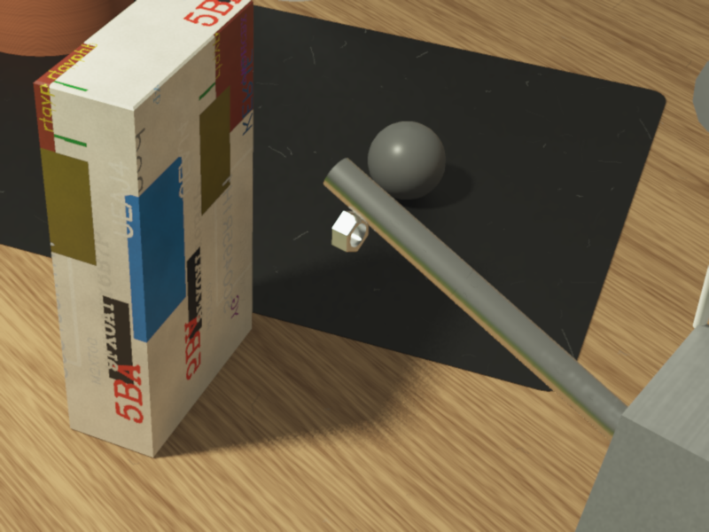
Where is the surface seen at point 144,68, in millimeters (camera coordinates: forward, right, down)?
(472, -73, -68)

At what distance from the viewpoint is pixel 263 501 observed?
21.08 inches

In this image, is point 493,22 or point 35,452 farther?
point 493,22

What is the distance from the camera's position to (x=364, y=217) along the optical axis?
35.3cm

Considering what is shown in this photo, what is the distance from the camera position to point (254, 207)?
2.268 ft

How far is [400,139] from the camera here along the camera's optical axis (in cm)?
67.9

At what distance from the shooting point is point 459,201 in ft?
2.313

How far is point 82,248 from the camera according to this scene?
0.498 metres

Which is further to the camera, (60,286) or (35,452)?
(35,452)

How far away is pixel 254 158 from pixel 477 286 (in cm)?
39.8

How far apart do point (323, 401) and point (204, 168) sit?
0.403 ft

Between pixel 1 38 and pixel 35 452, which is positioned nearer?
pixel 35 452

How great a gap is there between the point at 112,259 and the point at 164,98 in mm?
65

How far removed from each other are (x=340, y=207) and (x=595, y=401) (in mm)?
373

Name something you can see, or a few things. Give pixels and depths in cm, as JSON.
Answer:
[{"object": "box", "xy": [150, 211], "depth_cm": 48.4}]

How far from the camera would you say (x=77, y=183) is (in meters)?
0.480

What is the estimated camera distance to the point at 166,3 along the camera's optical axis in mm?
511

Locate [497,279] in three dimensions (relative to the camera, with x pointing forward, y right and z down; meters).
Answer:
(0.654, 0.069, 0.007)
